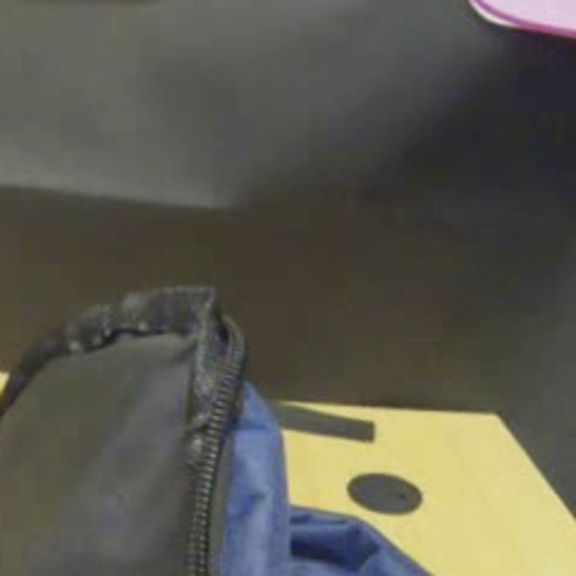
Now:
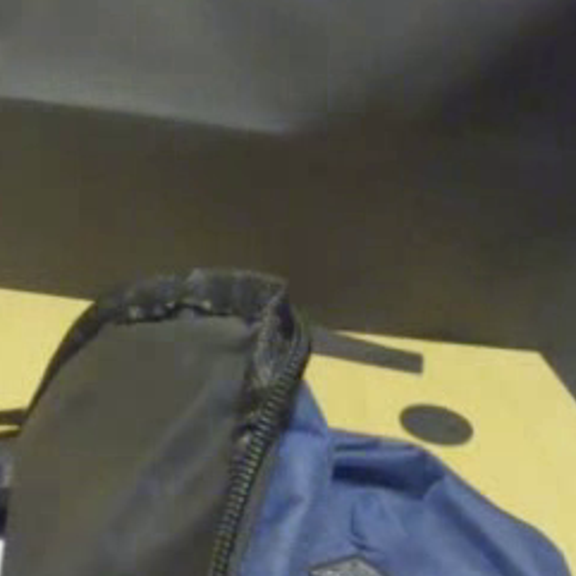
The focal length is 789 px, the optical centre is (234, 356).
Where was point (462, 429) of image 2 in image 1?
[411, 496]
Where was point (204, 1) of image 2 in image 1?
[139, 75]
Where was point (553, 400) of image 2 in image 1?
[508, 462]
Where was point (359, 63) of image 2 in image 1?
[294, 131]
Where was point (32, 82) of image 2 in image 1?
out of view
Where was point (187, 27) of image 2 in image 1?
[123, 101]
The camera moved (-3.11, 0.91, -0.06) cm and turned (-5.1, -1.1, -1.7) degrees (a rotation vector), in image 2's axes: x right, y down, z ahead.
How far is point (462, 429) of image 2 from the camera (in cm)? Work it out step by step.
In image 1: (411, 496)
Lens distortion: too large to triangulate
Depth ≈ 55.9 cm
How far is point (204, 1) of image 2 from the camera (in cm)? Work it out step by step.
In image 1: (139, 75)
Lens distortion: too large to triangulate
Depth ≈ 53.8 cm
